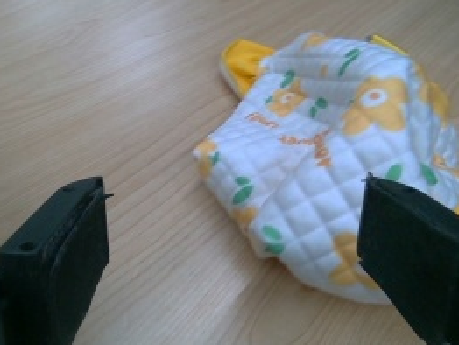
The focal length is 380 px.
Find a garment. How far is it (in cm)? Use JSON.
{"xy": [340, 161], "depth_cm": 16.8}
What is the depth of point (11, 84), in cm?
28.8
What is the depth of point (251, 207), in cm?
18.8
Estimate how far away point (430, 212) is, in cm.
8.0
